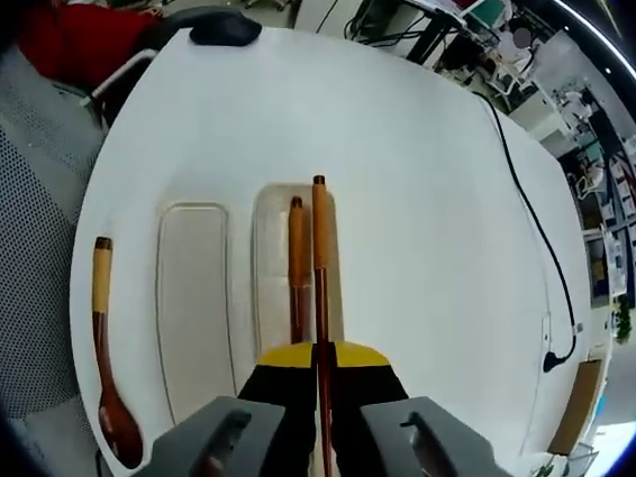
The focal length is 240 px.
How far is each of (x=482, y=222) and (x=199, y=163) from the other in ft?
0.979

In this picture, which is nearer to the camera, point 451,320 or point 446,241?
point 451,320

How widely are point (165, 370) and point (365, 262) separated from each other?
6.61 inches

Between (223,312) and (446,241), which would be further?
(446,241)

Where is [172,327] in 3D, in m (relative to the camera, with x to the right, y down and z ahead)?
(-0.097, 0.059, 0.129)

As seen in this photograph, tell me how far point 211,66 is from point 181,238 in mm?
203

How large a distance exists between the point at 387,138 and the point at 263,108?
126 millimetres

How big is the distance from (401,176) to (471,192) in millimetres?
109

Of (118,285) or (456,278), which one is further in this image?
(456,278)

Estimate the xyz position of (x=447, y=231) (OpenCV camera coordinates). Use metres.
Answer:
(0.128, -0.007, 0.210)

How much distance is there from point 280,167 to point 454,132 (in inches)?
9.96

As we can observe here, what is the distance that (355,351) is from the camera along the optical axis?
99 millimetres

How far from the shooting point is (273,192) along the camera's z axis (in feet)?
0.569

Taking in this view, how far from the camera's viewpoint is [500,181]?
0.275 meters

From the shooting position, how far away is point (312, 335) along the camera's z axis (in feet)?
0.485

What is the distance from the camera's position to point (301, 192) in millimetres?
174

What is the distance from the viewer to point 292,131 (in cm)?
19.5

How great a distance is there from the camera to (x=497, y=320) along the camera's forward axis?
202 millimetres

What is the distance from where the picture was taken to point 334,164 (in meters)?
0.195

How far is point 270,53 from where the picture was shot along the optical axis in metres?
0.224

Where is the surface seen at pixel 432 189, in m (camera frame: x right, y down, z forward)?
(0.116, -0.050, 0.220)
